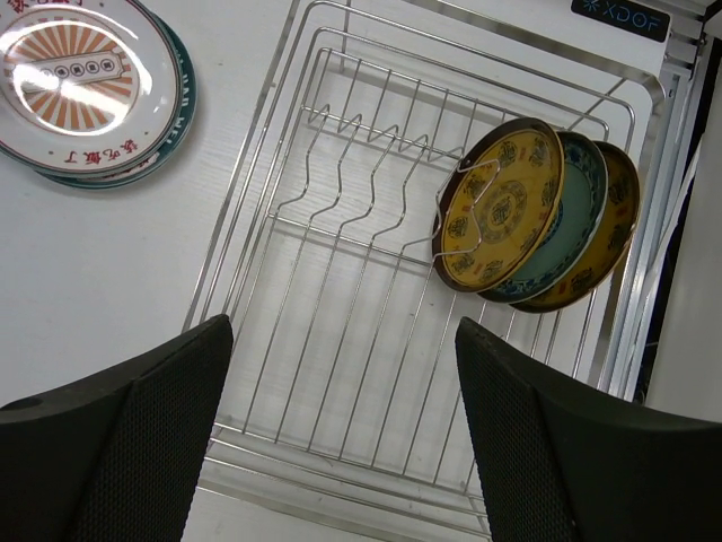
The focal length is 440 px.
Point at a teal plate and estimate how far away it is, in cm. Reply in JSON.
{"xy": [580, 211], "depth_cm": 33.1}
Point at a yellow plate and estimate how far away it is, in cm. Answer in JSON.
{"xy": [514, 208], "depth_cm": 35.3}
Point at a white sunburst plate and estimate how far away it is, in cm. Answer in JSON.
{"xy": [91, 85], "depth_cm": 41.1}
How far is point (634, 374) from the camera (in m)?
0.49
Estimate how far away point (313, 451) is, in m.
0.42
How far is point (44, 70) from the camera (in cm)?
40.6
